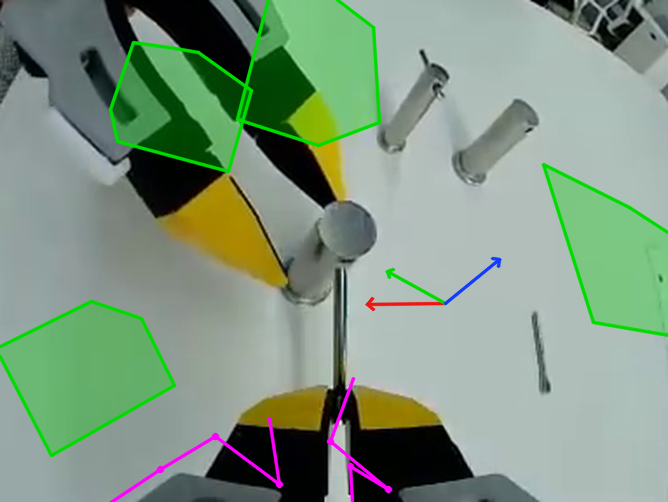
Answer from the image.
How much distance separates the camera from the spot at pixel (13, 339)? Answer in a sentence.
It's 11.9 centimetres away.
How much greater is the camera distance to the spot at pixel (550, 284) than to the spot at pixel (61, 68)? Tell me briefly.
Approximately 15.1 centimetres.
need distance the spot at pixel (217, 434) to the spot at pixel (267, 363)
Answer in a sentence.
That's roughly 3.9 centimetres.
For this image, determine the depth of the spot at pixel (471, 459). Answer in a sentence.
The depth is 16.4 centimetres.
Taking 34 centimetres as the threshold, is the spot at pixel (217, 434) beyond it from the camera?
no
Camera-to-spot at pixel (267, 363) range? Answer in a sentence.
It's roughly 15.5 centimetres from the lens.
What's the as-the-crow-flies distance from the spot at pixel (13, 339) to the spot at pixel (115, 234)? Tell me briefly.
Just about 7.5 centimetres.
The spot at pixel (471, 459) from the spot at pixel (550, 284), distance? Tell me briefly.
Roughly 12.7 centimetres in a straight line.
